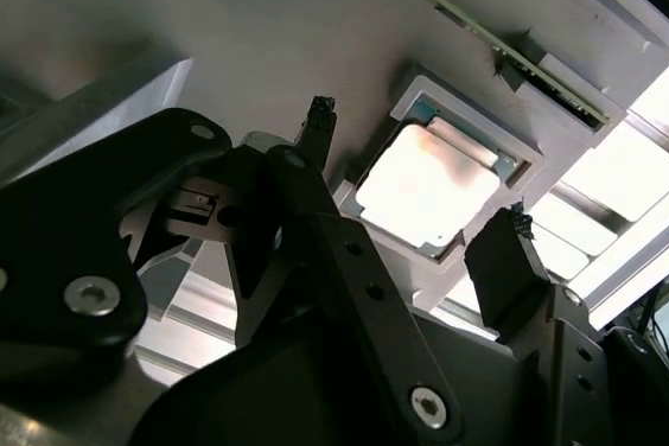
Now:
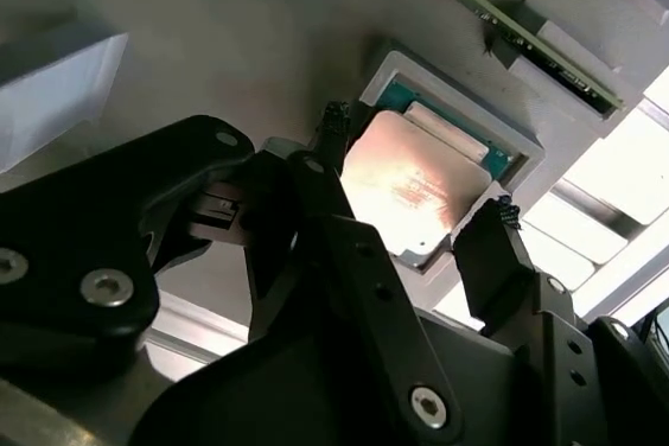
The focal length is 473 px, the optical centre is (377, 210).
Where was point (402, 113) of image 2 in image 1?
[425, 126]
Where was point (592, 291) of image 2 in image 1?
[586, 280]
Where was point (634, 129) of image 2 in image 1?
[621, 140]
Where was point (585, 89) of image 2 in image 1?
[578, 108]
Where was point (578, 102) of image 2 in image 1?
[572, 118]
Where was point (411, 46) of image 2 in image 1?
[434, 71]
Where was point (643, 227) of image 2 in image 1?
[631, 223]
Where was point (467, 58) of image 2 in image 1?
[480, 80]
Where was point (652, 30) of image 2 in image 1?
[635, 57]
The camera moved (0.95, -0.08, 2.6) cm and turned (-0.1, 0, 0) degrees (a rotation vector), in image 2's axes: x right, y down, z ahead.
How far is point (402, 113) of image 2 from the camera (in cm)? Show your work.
Match in image 1: (425, 126)
Lens distortion: small
Without the rotation = (425, 126) rotated by (0.1, 0, 0) degrees = (425, 125)
Disparity in x = 425 - 402 = 23 px
Pixels from centre = 425 - 377 = 48 px
Depth = (focal length × move right - pixels from centre × move ahead) / disparity = (473 × 0.95 - 48 × 2.6) / 23 = (449.35 - 124.8) / 23 = 324.55 / 23 = 14.1 cm
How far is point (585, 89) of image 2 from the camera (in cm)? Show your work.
Match in image 1: (578, 108)
Lens distortion: small
Without the rotation = (578, 108) rotated by (0.1, 0, 0) degrees = (578, 107)
Disparity in y = 107 - 89 = 18 px
Pixels from centre = 107 - 210 = -103 px
Depth = (focal length × move down - pixels from centre × move ahead) / disparity = (473 × (-0.08) - (-103) × 2.6) / 18 = (-37.84 - (-267.8)) / 18 = 229.96 / 18 = 12.8 cm
